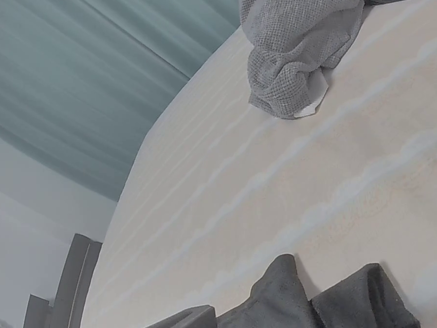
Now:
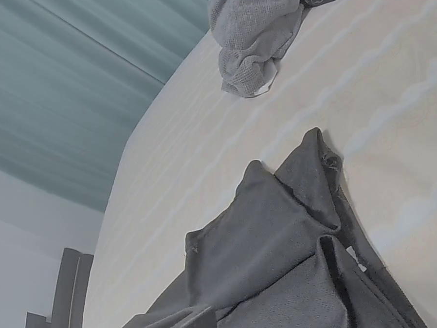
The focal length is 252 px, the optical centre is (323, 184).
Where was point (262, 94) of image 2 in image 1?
[305, 117]
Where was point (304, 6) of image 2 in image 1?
[366, 2]
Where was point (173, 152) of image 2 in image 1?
[186, 167]
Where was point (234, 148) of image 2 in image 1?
[262, 194]
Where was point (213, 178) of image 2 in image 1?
[230, 229]
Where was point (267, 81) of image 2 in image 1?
[315, 99]
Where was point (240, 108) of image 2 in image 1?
[274, 132]
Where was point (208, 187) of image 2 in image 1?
[222, 239]
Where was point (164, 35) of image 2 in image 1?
[193, 27]
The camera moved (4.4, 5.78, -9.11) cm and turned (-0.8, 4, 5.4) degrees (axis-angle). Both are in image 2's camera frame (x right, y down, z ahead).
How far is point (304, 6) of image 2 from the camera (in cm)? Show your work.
In image 1: (366, 2)
Lens distortion: too large to triangulate
Estimated depth ≈ 37.1 cm
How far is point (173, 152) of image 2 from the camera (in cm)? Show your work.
In image 1: (186, 167)
Lens distortion: too large to triangulate
Estimated depth ≈ 48.9 cm
